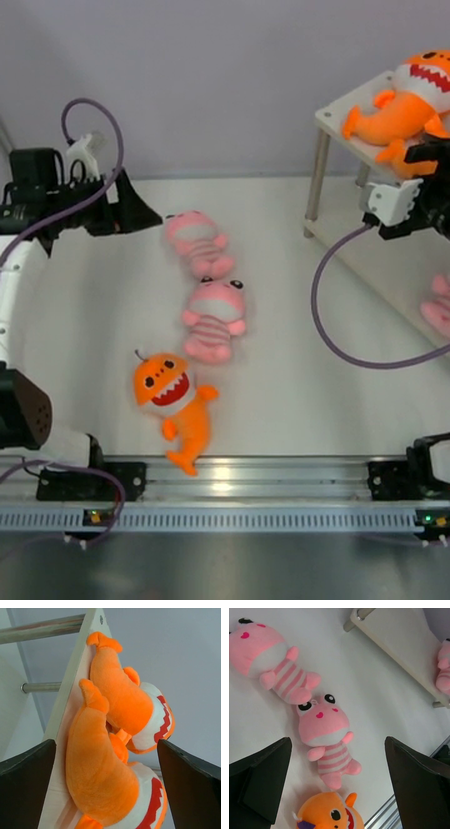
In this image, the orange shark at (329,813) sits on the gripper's left.
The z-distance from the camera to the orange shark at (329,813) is 34.6 cm.
